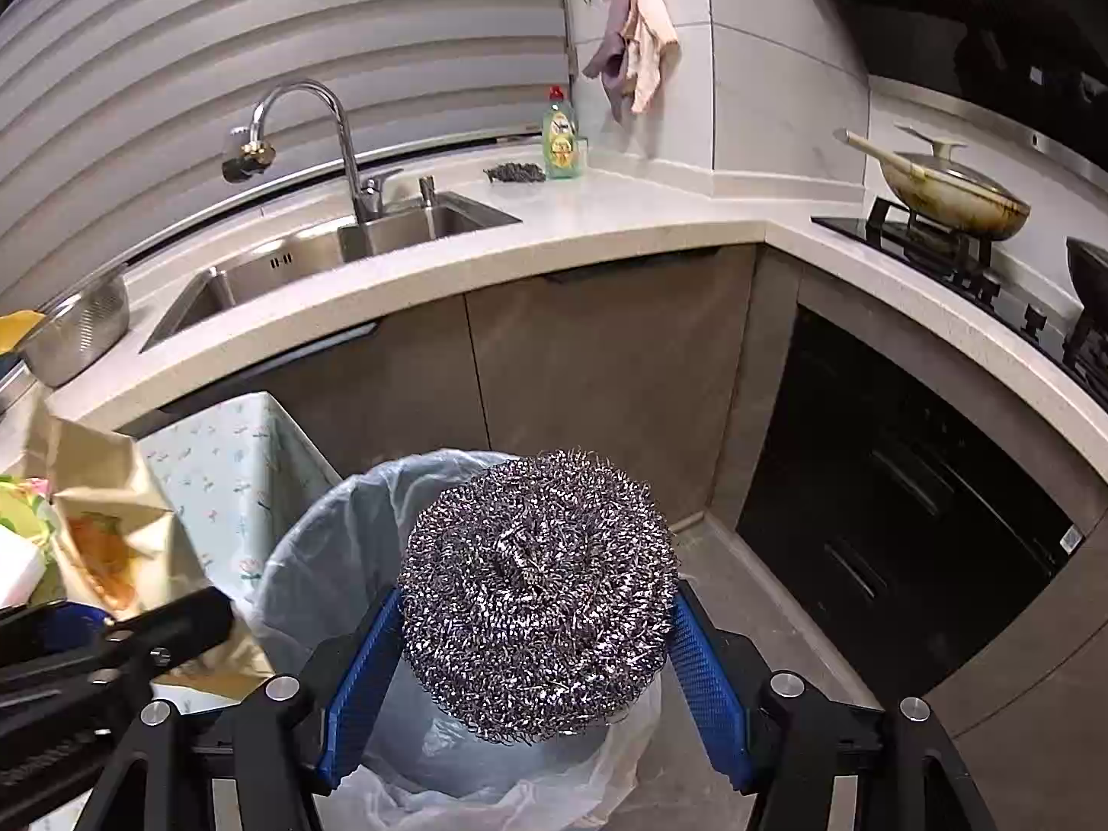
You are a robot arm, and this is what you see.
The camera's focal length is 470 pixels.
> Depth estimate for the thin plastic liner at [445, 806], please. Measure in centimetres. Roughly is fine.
17 centimetres.
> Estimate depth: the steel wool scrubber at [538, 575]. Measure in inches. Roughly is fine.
4 inches.
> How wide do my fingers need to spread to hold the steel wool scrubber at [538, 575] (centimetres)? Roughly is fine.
7 centimetres.
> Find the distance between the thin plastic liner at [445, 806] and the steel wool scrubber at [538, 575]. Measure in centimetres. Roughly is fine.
15 centimetres.
